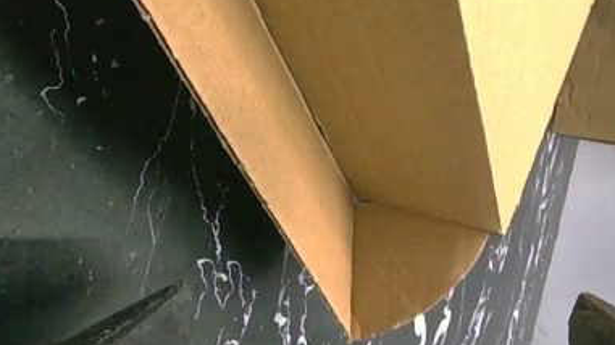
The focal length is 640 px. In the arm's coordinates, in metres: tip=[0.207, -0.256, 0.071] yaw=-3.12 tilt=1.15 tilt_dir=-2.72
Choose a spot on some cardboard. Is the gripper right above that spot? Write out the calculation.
Cardboard: at (367, 4)
Going straight down, the gripper lands at: (187, 250)
Offset right in the picture: about 0.023 m
Offset up in the picture: about 0.064 m
Picture right, in the arm's axes = (cos(yaw), sin(yaw)) = (cos(-3.12), sin(-3.12)) = (-1.000, -0.022)
Picture up, in the arm's axes = (-sin(yaw), cos(yaw)) = (0.022, -1.000)
Move = offset right * picture right + offset up * picture up = 0.023 * (-1.000, -0.022) + 0.064 * (0.022, -1.000) = (-0.022, -0.065) m
Goal = tip + move = (0.207, -0.256) + (-0.022, -0.065) = (0.185, -0.321) m
Length of the move = sqrt((-0.022)^2 + (-0.065)^2) = 0.069 m
Lined up (within 0.02 m)? 0.069 >= 0.02, so no
